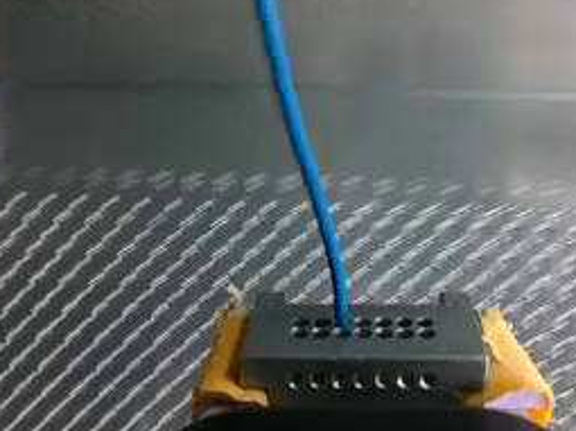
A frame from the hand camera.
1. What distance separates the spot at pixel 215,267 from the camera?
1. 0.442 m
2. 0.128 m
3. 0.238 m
1
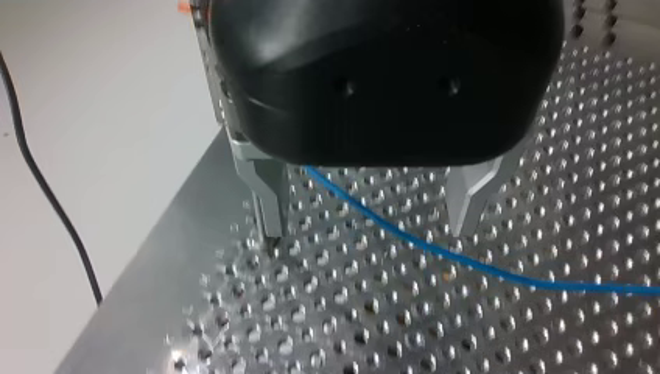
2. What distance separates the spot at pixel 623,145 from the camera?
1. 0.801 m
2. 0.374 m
2
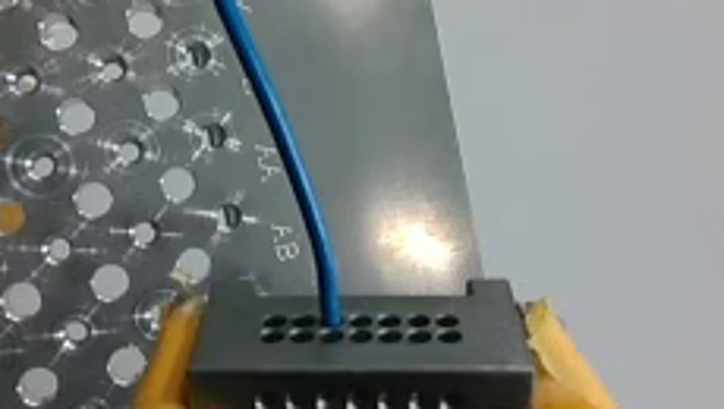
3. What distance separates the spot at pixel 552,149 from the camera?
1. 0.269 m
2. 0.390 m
1
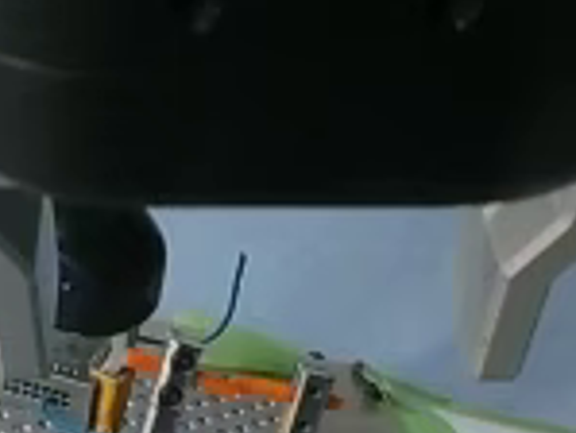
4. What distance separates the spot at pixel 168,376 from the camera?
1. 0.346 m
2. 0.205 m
2
